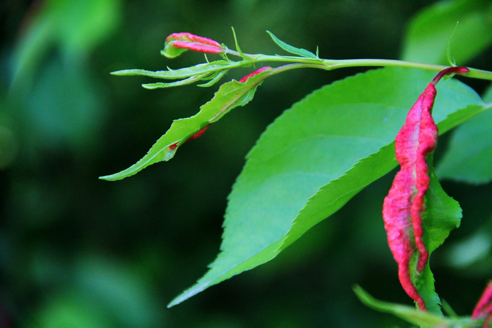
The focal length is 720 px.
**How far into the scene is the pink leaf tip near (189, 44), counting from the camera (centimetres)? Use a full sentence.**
The pink leaf tip near (189, 44) appears at a camera distance of 14.9 cm.

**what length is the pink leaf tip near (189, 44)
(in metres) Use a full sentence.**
The span of the pink leaf tip near (189, 44) along its longest direction is 0.013 m.

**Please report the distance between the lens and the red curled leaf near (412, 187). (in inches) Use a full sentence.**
The range from the camera to the red curled leaf near (412, 187) is 5.2 in.

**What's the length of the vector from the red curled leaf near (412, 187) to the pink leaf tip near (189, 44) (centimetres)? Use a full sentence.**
From the red curled leaf near (412, 187) to the pink leaf tip near (189, 44) it is 5.4 cm.

